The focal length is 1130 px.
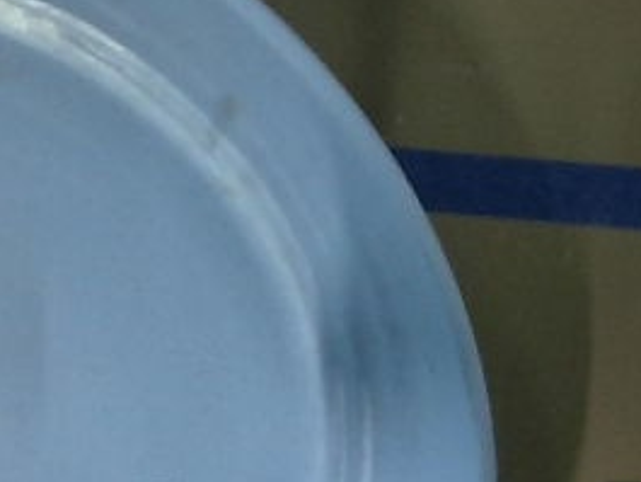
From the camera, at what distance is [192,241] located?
17.2 centimetres

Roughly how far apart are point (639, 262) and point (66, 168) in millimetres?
90

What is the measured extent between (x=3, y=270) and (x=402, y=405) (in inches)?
2.57

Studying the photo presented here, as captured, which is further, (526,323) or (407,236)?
(526,323)

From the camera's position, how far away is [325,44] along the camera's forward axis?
0.556 ft

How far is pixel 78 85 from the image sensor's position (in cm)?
16.7

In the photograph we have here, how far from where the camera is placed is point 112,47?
6.47 inches

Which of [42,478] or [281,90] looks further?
[42,478]

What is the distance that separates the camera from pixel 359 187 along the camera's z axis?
159 millimetres

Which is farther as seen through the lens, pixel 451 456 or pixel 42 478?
pixel 42 478

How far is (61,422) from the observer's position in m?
0.184

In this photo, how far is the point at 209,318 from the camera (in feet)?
0.577

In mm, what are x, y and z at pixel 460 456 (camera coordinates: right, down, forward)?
(20, 31, 166)

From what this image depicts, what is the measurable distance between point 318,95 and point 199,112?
0.021 meters

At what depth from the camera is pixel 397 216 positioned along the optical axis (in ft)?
0.514

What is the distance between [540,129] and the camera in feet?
0.563

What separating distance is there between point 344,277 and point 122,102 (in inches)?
1.66

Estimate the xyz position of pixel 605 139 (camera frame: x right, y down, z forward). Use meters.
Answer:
(0.044, -0.016, 0.172)

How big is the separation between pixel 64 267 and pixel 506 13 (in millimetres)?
78

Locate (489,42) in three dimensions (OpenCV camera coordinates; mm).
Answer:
(26, -30, 168)

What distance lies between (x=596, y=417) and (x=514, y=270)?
0.094 feet
